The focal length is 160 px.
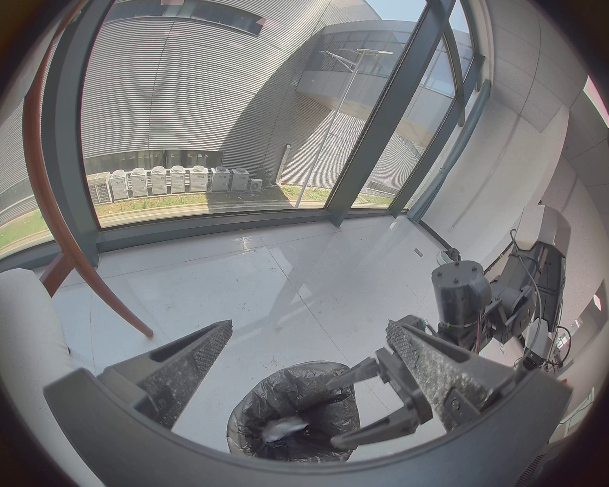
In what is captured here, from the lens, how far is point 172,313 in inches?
16.99

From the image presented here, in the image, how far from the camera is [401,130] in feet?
4.104

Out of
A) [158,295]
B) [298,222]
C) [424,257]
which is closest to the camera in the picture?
[158,295]

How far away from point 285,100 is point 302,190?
547 mm

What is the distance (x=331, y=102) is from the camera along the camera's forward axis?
0.705 m

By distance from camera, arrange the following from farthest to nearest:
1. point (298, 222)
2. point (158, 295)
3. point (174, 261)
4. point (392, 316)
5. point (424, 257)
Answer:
point (424, 257) > point (298, 222) > point (392, 316) > point (174, 261) > point (158, 295)

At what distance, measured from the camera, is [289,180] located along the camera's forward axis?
93.2 centimetres

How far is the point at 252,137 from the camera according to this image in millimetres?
637

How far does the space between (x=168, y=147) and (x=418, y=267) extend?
1957mm

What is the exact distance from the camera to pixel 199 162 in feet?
1.896

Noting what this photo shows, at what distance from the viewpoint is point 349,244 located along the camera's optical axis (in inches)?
46.53

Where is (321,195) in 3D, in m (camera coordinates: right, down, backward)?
(0.133, -0.362, -1.207)

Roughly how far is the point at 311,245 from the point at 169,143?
2.835 feet

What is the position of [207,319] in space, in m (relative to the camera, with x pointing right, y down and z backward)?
(-0.321, 0.251, -0.476)

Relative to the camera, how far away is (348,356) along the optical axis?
55.5 cm

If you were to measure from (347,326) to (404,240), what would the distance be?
1.531 metres

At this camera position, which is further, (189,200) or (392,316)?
(392,316)

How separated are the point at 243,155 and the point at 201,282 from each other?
572 millimetres

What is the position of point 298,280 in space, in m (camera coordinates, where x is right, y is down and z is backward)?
(-0.027, 0.169, -0.757)

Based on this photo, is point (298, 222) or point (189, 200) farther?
point (298, 222)

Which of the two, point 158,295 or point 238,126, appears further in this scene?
point 238,126

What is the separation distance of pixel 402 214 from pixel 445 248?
1099 mm

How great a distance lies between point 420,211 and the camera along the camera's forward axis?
256.1 cm
